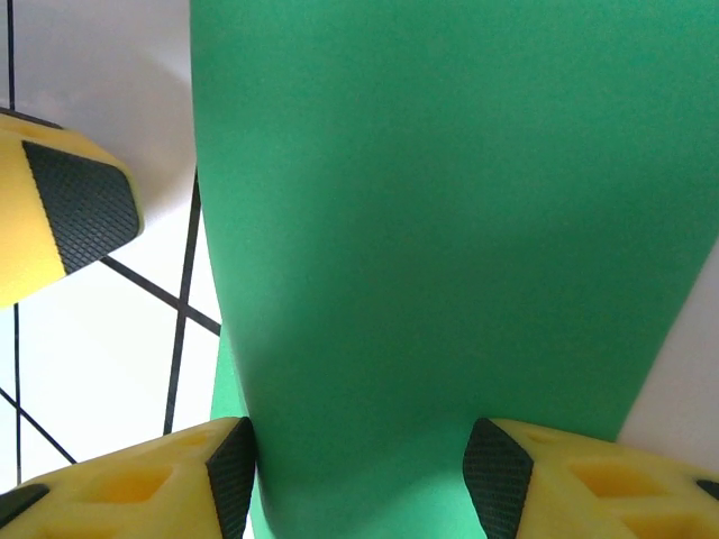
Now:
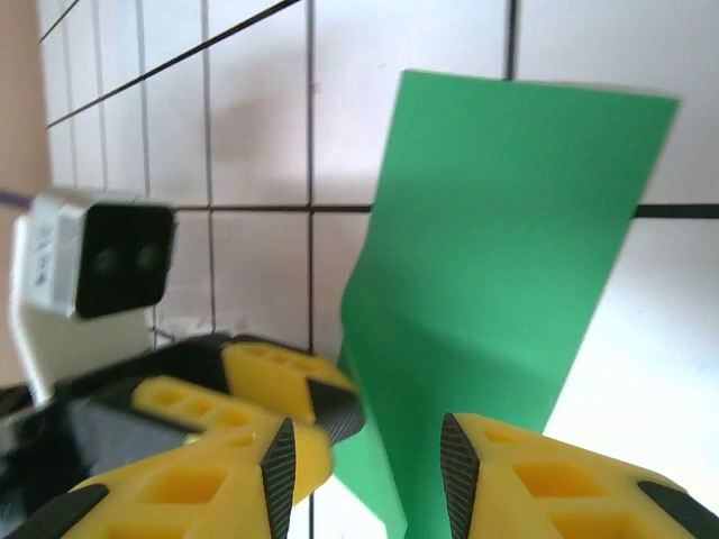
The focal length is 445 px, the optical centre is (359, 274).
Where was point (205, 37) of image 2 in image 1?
out of view
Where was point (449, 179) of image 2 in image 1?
out of view
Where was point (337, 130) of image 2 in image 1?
out of view
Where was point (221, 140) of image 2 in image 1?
out of view
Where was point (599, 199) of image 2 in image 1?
out of view
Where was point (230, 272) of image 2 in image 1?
[46, 40]
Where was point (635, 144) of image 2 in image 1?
out of view
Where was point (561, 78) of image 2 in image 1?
out of view
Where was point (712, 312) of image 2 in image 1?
out of view
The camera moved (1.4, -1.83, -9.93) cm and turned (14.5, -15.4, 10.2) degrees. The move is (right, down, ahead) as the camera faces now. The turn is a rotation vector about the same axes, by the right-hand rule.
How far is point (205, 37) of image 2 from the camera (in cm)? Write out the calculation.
Match in image 1: out of view, so can't triangulate
Depth by eye ~ 27.1 cm
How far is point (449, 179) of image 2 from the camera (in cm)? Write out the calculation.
Match in image 1: out of view, so can't triangulate
Depth by eye ~ 16.2 cm
